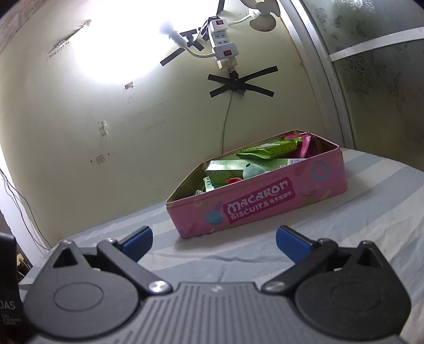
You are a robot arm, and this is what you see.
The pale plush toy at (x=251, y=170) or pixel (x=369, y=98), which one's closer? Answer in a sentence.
Comparing how far pixel (x=369, y=98) and the pale plush toy at (x=251, y=170) are from the camera, the nearer is the pale plush toy at (x=251, y=170).
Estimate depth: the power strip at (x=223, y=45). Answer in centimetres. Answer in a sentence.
In camera coordinates, the power strip at (x=223, y=45) has a depth of 43.8 cm.
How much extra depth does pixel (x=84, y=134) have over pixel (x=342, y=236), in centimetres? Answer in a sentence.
The range offset of pixel (x=84, y=134) beyond pixel (x=342, y=236) is 34.3 cm.
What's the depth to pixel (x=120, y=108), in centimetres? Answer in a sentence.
From the lens, pixel (x=120, y=108) is about 52.5 cm away.
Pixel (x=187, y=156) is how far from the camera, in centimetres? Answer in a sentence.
As far as I can tell, pixel (x=187, y=156) is 58.7 cm from the camera.
